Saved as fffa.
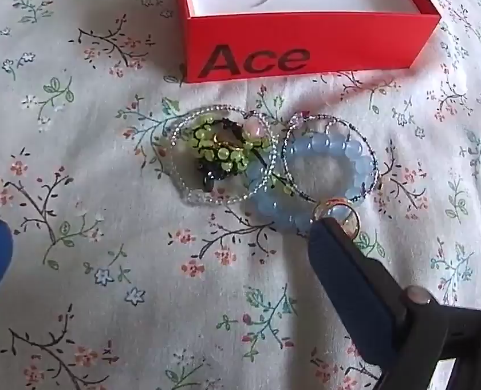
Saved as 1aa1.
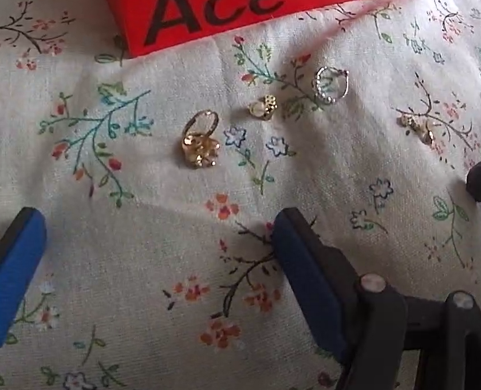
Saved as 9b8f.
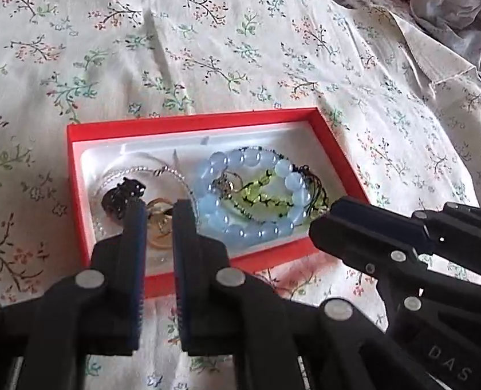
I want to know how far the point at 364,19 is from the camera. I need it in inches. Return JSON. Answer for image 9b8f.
{"estimate_in": 21}
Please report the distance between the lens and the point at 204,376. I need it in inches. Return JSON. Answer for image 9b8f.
{"estimate_in": 8}
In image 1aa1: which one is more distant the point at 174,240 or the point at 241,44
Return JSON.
{"estimate": "point at 241,44"}
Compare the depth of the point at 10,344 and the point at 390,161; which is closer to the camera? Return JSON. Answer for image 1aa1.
{"estimate": "point at 10,344"}
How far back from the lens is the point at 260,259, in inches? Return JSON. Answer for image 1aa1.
{"estimate_in": 4}
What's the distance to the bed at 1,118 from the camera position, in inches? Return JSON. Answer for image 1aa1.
{"estimate_in": 4}
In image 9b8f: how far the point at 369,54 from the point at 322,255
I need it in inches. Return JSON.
{"estimate_in": 14}
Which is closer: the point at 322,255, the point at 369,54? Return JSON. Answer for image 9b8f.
{"estimate": "point at 322,255"}
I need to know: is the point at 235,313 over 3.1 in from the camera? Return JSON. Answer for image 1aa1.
{"estimate": true}
